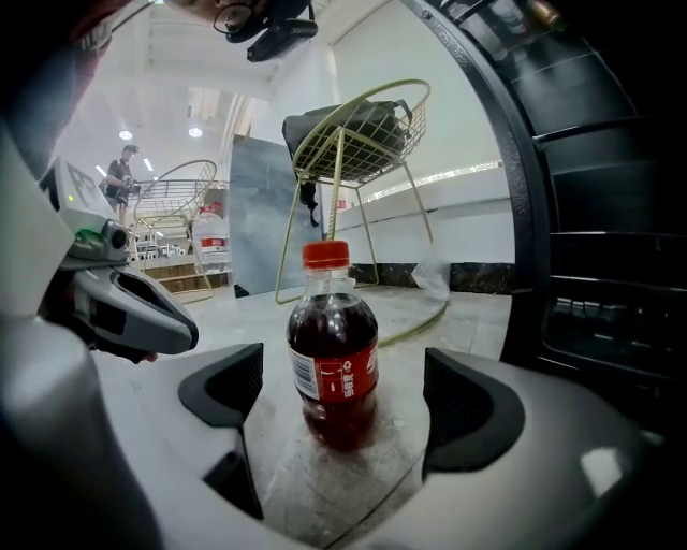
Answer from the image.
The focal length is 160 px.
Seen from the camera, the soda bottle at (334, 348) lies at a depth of 3.1 inches.
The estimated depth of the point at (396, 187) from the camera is 31.5 inches.
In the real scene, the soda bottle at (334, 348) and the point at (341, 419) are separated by 2.3 inches, point to point.
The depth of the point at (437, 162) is 24.7 inches.
